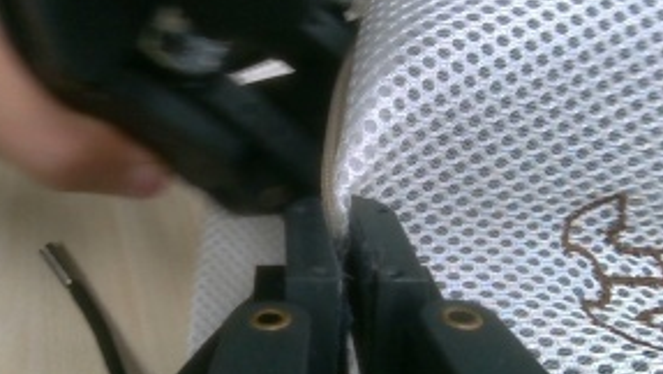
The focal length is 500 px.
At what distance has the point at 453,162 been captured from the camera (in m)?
0.157

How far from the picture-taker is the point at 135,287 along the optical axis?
18.9 centimetres

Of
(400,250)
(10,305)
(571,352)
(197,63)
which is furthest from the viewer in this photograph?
(10,305)

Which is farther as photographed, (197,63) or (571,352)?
(571,352)

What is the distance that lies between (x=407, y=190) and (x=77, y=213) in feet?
0.437

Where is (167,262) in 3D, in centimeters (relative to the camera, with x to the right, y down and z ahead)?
(-6.6, 3.0, 19.5)

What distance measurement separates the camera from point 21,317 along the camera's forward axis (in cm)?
17.7

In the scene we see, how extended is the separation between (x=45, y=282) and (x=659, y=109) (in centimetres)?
22.6

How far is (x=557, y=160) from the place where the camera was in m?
0.169

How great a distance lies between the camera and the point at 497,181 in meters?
0.168

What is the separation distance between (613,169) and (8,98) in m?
0.179

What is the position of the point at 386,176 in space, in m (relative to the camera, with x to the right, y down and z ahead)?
(0.015, -0.003, 0.144)

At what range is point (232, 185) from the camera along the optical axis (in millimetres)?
133

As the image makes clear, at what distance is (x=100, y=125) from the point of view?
0.109m

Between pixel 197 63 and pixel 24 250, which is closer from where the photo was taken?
pixel 197 63

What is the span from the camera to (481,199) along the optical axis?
0.167 m

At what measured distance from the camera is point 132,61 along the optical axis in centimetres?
10.1

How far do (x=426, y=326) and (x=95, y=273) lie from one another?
0.160m

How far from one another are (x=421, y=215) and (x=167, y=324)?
0.340 ft

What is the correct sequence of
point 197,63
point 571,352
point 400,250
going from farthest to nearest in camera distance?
1. point 571,352
2. point 197,63
3. point 400,250

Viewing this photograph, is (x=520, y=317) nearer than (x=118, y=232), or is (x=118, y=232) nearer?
(x=520, y=317)

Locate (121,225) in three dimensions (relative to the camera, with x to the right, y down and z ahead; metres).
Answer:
(-0.086, 0.016, 0.197)

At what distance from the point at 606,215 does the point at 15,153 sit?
0.179 m
